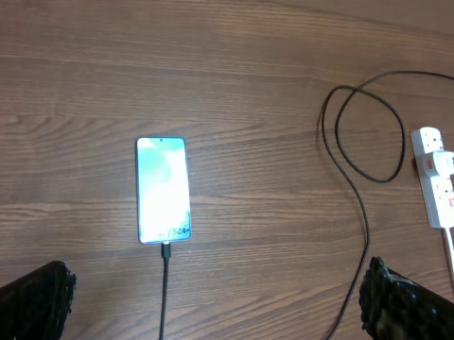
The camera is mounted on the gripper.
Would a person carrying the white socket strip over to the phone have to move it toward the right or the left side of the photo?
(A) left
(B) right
A
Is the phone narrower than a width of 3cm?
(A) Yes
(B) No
B
